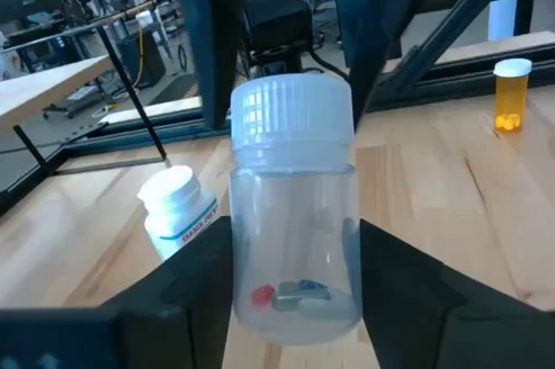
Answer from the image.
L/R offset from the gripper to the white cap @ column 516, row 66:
right: 207 mm
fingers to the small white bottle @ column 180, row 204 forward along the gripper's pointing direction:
122 mm
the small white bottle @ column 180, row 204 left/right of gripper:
left
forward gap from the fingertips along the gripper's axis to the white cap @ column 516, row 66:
223 mm
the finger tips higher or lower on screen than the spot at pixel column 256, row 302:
higher
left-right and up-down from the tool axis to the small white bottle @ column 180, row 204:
left: 63 mm, down: 48 mm
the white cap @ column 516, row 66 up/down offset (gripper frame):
up: 33 mm
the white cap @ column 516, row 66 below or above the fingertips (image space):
above
